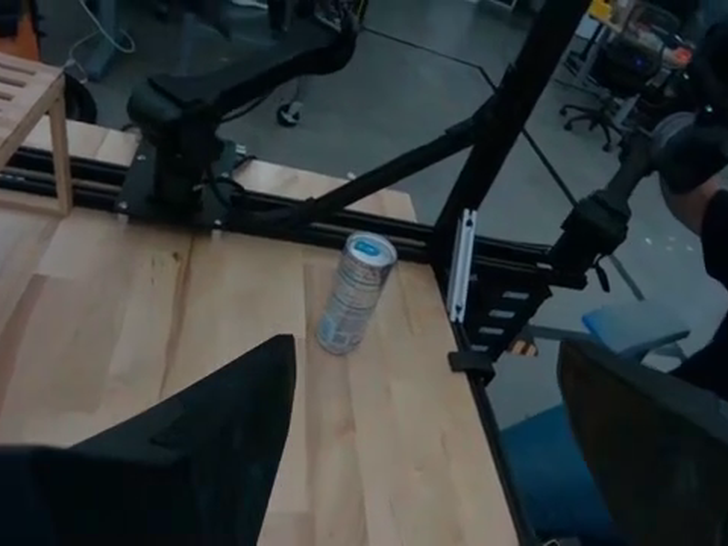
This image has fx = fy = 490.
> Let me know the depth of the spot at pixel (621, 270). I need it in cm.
Somewhere near 261.7 cm.
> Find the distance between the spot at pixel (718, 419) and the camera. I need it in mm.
I'd estimate 65 mm.
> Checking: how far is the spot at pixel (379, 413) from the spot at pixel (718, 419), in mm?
approx 468 mm
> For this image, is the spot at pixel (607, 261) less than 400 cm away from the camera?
yes
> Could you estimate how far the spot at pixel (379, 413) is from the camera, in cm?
Its depth is about 51.4 cm.
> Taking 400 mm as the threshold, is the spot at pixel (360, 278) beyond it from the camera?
yes
